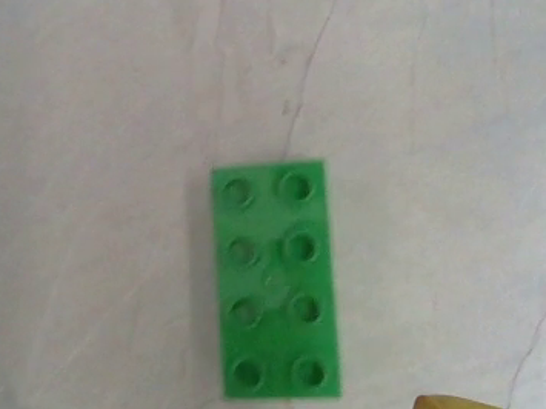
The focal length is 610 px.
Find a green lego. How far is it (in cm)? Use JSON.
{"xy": [276, 280], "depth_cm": 16.2}
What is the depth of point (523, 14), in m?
0.17
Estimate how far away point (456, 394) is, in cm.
16.8
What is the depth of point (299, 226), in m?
0.16
